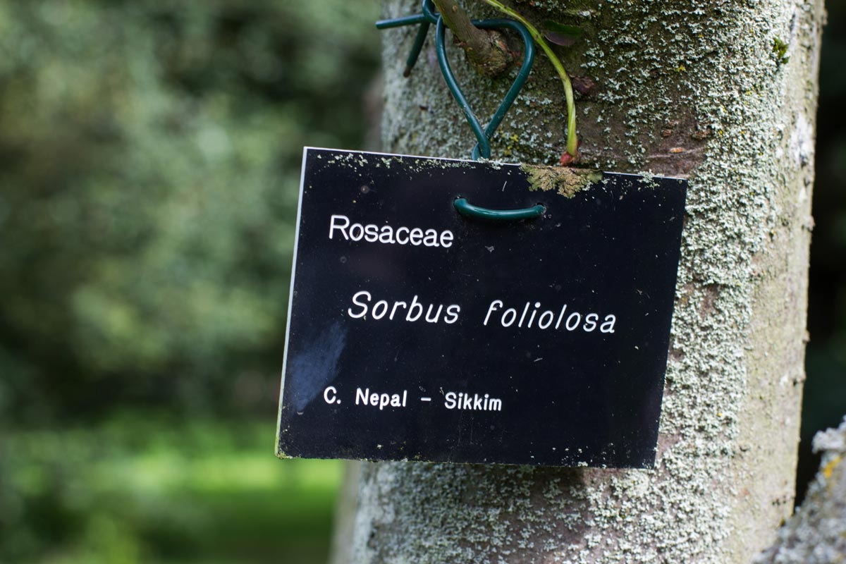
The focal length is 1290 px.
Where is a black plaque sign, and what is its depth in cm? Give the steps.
Pixel: (477, 314)
Endpoints: (291, 314), (670, 314)
Size in pixels = 670 - 291 = 379 px
Physical size ≈ 10.4 cm
Distance from the camera = focal length · physical size / size in pixels = 1290 · 10.4 / 379 = 35.4 cm
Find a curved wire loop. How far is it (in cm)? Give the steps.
Pixel: (511, 92)
Endpoints: (477, 158), (491, 20)
Size in pixels = √((491 - 477)² + (158 - 20)²) = 139 px
Physical size ≈ 4.0 cm
Distance from the camera = focal length · physical size / size in pixels = 1290 · 4.0 / 139 = 37.1 cm
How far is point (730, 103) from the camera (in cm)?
37.4
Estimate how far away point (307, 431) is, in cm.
34.9
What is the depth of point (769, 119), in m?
0.381
